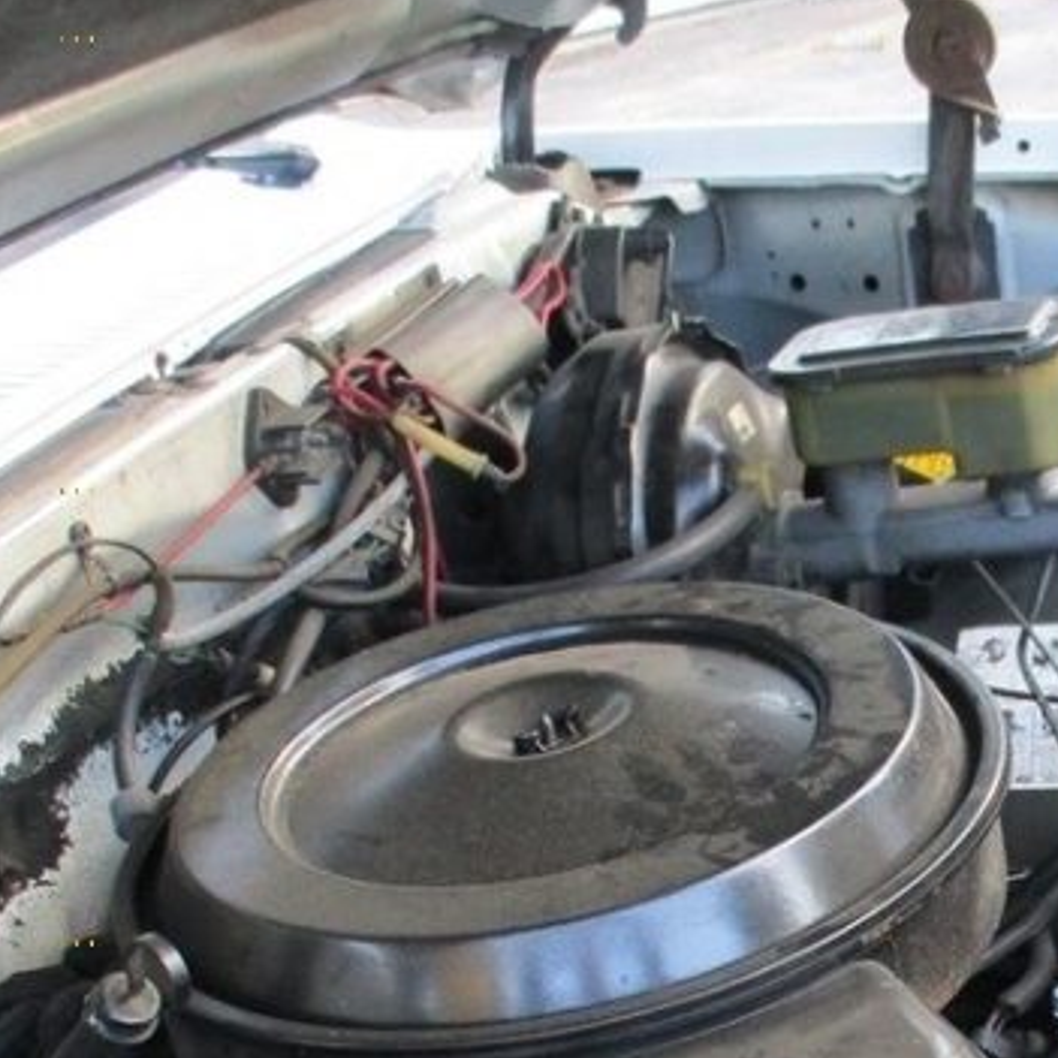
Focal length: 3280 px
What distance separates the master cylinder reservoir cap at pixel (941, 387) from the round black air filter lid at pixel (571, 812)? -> The distance is about 0.44 metres.
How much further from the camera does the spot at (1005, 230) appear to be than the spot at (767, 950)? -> Something like 1.00 metres.
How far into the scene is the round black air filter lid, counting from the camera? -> That's 1.49 metres.
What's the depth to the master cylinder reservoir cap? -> About 1.81 metres from the camera.
